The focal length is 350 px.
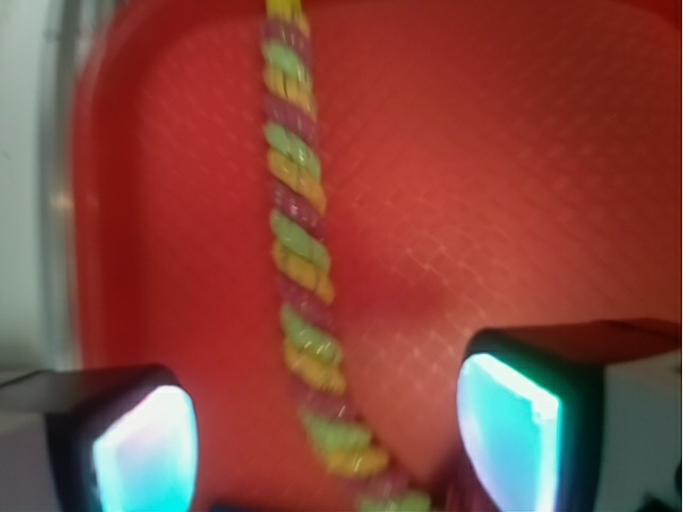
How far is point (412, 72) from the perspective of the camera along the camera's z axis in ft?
0.40

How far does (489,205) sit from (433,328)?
0.04 metres

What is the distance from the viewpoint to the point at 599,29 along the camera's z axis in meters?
0.12

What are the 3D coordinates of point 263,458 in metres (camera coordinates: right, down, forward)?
(-0.021, 0.069, 0.120)

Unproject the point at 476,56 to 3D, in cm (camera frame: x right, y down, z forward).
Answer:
(5.4, -7.3, 12.0)

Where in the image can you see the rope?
(300, 245)

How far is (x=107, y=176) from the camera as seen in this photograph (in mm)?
123

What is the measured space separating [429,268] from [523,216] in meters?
0.04

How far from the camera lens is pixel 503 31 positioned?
0.391 feet

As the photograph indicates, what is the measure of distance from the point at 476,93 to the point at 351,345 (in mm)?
97

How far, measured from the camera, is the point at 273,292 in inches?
4.82

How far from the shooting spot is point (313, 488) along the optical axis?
0.387 feet

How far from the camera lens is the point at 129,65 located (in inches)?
4.95

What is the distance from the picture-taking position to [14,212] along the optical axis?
5.22 inches
